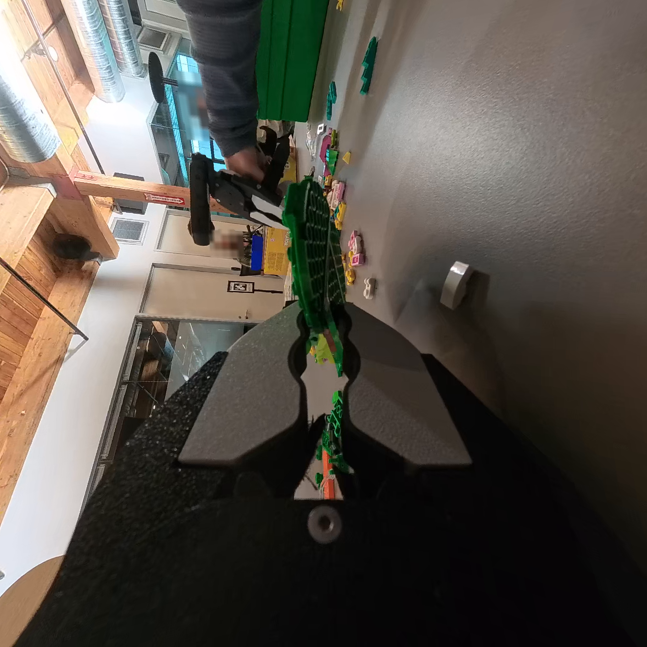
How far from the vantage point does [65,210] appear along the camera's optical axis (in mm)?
3584

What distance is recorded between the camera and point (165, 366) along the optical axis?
392.3cm

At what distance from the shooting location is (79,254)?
3894mm

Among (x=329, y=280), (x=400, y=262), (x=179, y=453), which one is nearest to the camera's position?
(x=179, y=453)

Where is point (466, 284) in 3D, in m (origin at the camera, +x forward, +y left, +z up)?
(0.107, -0.053, 0.014)

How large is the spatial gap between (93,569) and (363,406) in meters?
0.060

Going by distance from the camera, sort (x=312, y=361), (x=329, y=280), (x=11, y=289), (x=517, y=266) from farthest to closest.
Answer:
(x=11, y=289) > (x=312, y=361) > (x=329, y=280) > (x=517, y=266)

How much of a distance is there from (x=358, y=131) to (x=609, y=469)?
0.272 m

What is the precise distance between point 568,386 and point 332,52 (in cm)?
47.1

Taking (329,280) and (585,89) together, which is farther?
(329,280)

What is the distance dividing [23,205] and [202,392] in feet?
14.538

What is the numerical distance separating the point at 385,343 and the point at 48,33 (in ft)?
19.710

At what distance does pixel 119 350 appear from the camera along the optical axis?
377.0cm

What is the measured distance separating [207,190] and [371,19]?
0.910 feet

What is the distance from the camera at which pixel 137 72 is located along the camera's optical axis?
4.418 metres

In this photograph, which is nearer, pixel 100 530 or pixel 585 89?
pixel 100 530

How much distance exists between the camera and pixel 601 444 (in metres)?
0.064

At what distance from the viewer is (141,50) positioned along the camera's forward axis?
4.810 metres

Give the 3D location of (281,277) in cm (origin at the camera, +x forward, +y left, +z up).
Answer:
(493.7, 72.8, 79.5)

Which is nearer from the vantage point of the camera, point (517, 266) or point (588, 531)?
point (588, 531)

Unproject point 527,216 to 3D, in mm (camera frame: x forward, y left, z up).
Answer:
(85, -61, 32)

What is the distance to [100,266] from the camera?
4.248 m

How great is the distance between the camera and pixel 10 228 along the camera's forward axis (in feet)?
9.305
